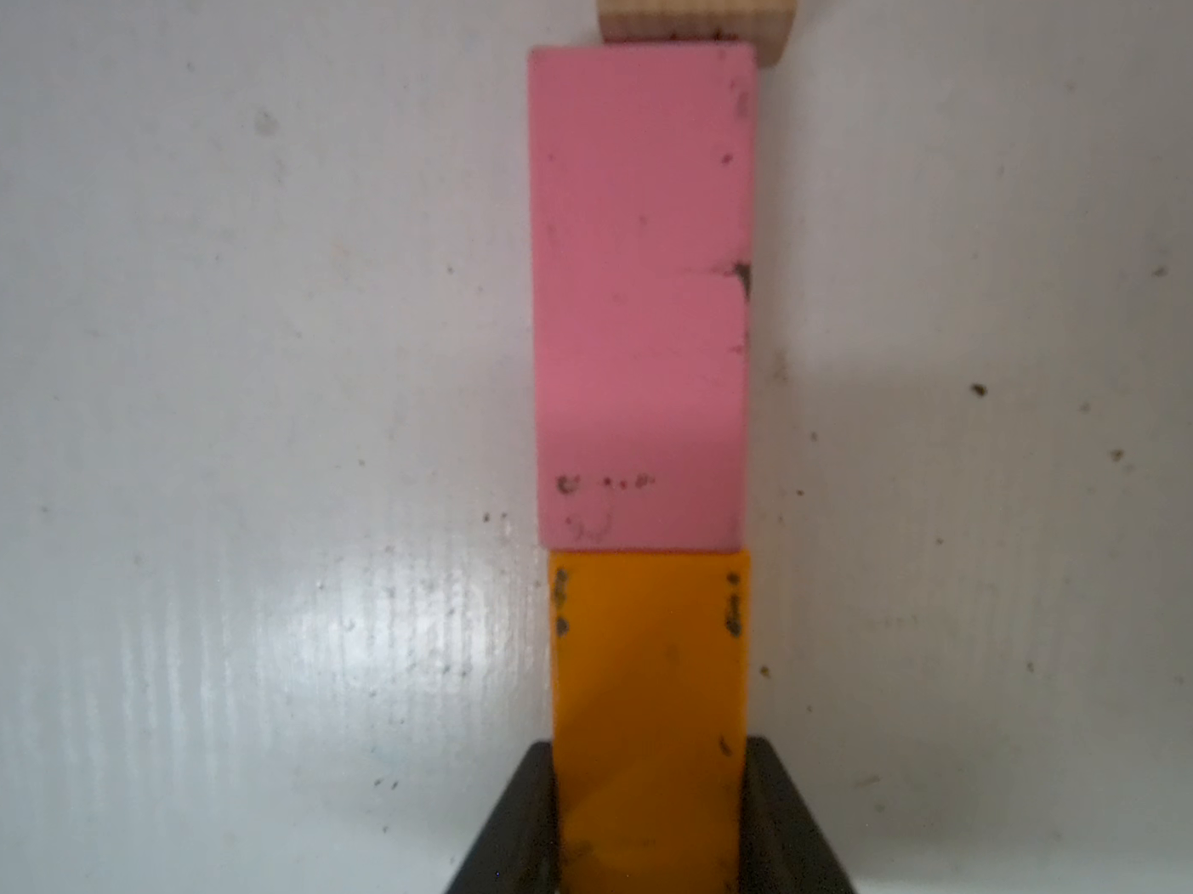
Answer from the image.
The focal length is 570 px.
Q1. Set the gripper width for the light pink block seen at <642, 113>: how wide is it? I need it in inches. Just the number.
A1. 1.1

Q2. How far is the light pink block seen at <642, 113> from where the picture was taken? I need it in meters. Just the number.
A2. 0.074

